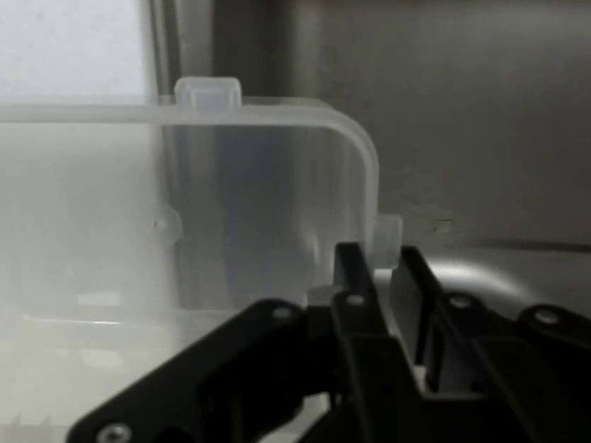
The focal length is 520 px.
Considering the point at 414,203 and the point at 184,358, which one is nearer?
the point at 184,358

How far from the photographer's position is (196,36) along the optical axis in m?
0.29

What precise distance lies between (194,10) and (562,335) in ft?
0.82

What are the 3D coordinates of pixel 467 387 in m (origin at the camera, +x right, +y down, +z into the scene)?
(0.035, 0.034, 0.107)

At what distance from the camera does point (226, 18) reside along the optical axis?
0.31m

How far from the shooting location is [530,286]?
517 mm

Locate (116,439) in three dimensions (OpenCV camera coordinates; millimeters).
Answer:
(-28, 35, 82)

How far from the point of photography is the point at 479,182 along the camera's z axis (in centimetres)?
47.9

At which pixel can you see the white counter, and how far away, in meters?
(6,21), 0.287 meters

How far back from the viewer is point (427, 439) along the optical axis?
0.08 meters

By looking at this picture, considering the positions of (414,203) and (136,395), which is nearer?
(136,395)

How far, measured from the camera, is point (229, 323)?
0.12m

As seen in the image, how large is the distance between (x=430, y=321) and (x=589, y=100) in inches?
15.26

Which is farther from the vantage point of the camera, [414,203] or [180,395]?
[414,203]

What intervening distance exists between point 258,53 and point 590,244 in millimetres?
350

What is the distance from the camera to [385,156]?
0.48 meters

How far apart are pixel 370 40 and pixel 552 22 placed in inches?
5.51

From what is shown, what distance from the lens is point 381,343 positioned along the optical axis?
103mm
